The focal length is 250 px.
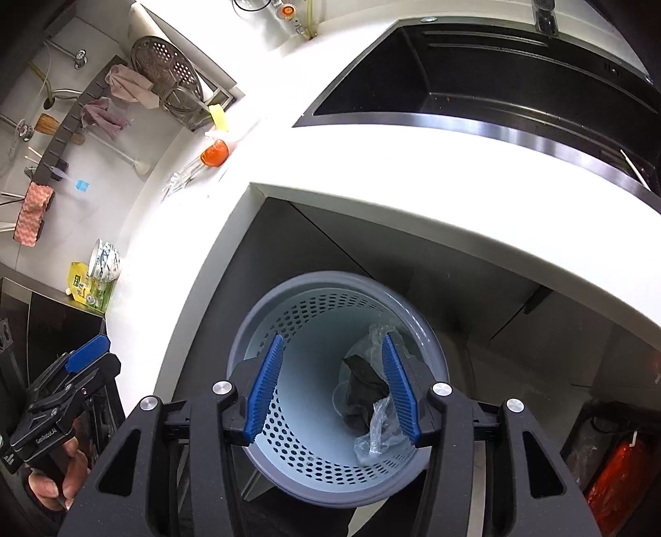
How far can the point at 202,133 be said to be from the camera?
0.56m

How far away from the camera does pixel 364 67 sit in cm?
31.0

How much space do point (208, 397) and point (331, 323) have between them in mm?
329

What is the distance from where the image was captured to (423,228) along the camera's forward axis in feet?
0.60

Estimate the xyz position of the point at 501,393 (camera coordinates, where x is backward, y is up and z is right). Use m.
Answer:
(-0.646, -0.374, 0.563)

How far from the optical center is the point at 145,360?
31.3cm

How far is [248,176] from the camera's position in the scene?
307 millimetres

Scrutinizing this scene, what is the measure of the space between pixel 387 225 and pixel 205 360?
32.6 centimetres

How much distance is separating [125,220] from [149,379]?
1.962 feet

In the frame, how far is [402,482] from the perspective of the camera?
0.17 m

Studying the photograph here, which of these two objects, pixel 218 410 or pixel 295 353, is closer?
pixel 218 410

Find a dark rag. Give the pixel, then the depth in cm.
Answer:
(362, 386), 36.4 cm

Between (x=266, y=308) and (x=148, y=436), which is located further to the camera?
(x=266, y=308)

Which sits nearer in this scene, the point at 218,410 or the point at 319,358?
the point at 218,410

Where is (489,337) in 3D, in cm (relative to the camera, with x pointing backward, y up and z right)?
(-58.1, -15.2, 42.5)

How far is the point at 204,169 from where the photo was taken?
1.364 feet

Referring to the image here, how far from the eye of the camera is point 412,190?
17.9cm

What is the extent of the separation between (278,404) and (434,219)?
0.33 meters

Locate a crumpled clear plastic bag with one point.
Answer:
(378, 432)
